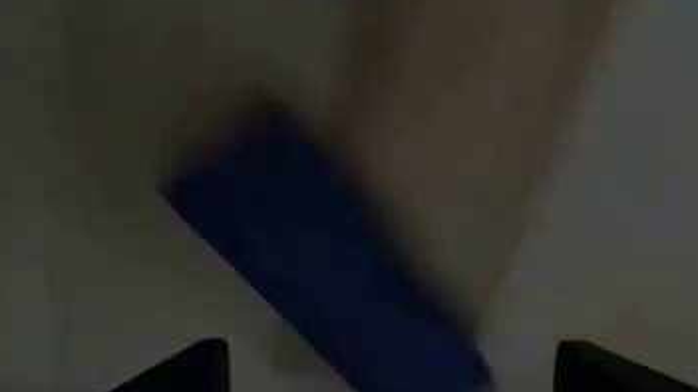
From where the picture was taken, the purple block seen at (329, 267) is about 5 in away.
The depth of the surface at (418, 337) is 5 in.
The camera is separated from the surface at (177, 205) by 5 in.
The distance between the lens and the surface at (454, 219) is 5 in.
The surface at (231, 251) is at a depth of 5 in.
